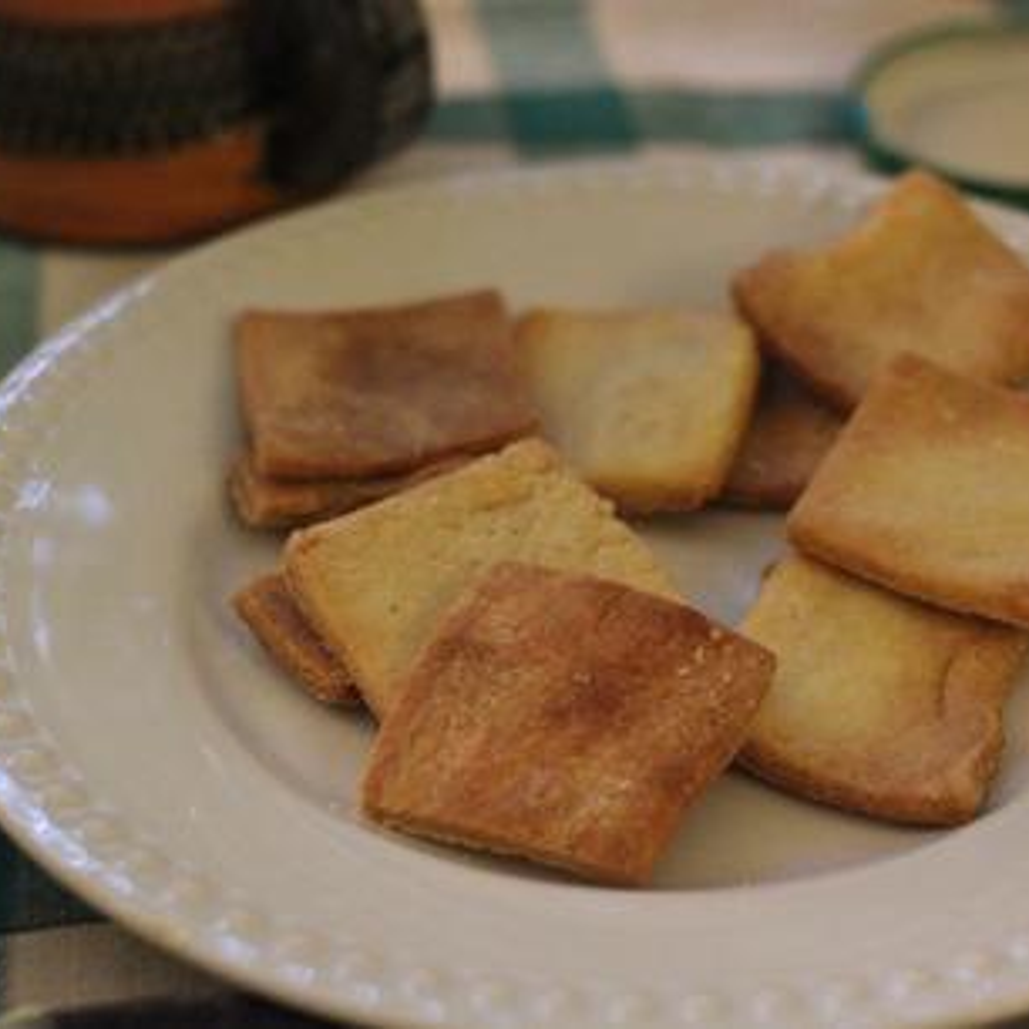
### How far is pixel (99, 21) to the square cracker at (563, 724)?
Looks like 19.7 cm.

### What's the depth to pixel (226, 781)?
Looks like 45.8 cm.

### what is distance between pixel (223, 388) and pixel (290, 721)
Just about 8.3 cm.

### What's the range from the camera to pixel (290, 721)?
That's 48.3 cm.

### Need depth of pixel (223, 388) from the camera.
54.3 cm from the camera.

